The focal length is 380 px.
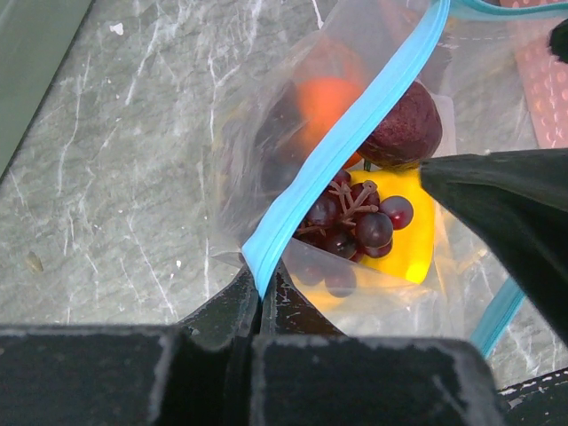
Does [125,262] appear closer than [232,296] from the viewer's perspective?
No

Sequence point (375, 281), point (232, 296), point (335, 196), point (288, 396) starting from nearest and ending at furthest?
1. point (288, 396)
2. point (232, 296)
3. point (335, 196)
4. point (375, 281)

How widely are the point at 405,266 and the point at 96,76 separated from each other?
31.4 cm

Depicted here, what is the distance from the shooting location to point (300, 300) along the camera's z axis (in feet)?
0.314

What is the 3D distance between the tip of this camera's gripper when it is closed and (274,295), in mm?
50

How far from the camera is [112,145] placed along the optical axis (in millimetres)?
351

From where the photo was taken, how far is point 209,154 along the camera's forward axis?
0.354 meters

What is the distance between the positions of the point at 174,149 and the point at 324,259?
19.9 cm

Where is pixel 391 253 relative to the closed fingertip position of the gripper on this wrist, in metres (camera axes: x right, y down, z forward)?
(0.074, 0.007, 0.093)

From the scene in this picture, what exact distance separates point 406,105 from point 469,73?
0.190m

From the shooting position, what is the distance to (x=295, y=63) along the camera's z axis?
35.1 centimetres

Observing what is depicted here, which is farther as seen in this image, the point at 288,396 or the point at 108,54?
the point at 108,54

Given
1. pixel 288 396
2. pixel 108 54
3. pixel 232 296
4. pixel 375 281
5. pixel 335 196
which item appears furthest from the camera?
pixel 108 54

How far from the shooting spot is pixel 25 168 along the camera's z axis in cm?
34.9

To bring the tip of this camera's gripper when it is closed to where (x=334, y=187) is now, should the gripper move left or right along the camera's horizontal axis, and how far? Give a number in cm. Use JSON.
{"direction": "right", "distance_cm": 3.6}

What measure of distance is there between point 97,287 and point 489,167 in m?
0.351

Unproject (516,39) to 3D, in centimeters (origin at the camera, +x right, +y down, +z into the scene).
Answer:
(21.4, -16.0, 35.0)

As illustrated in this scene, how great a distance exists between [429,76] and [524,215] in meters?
0.300

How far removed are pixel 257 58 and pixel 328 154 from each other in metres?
0.276

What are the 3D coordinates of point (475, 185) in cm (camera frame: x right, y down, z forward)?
(5.2, -0.8, 10.4)

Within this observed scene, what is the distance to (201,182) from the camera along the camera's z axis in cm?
35.4

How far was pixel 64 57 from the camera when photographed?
0.347 metres

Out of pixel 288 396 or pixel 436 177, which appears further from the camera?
pixel 436 177

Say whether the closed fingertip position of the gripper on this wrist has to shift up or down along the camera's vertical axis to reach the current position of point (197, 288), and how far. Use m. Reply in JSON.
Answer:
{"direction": "down", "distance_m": 0.052}

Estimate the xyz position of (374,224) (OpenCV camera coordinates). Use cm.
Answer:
(4.9, 0.7, 20.9)

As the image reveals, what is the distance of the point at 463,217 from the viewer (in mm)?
120

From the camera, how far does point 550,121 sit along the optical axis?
33.3cm
